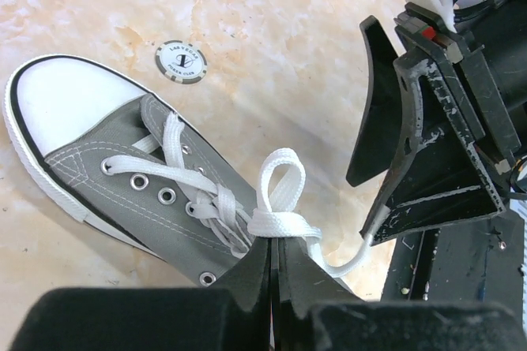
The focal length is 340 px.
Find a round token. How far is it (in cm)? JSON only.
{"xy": [179, 58], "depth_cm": 26.9}
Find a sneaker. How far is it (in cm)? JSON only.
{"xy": [119, 159], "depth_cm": 17.1}
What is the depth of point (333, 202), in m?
0.29
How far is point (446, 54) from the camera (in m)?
0.14
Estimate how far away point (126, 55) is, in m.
0.25
